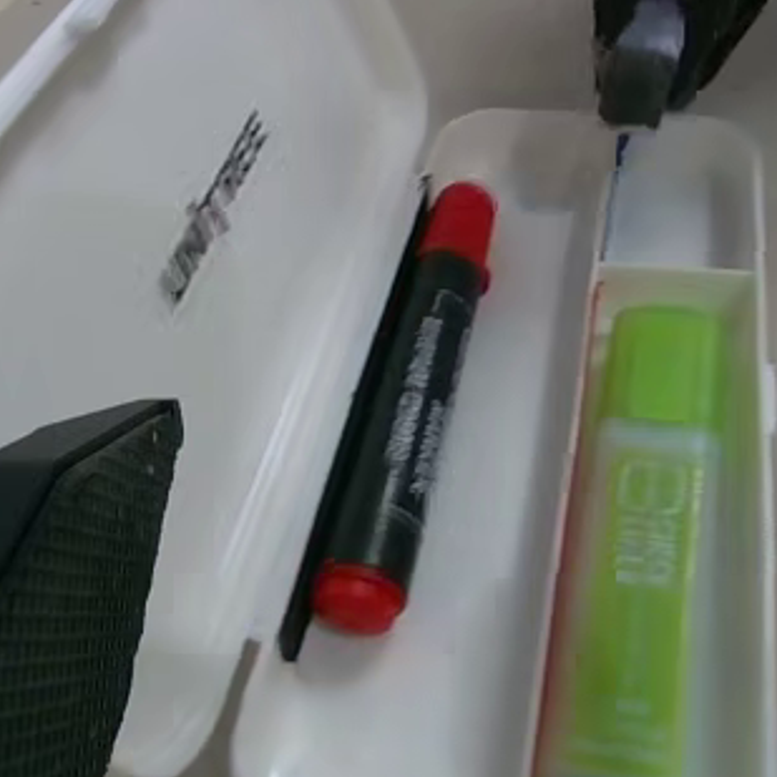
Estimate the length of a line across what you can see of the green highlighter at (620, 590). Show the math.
True size: about 2.2 cm
Endpoints: (570, 584), (697, 600)
Size in pixels = sqrt((697 - 570)^2 + (600 - 584)^2) = 128 px
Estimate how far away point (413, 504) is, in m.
0.19
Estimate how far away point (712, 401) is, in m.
0.20
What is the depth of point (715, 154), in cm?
25.8
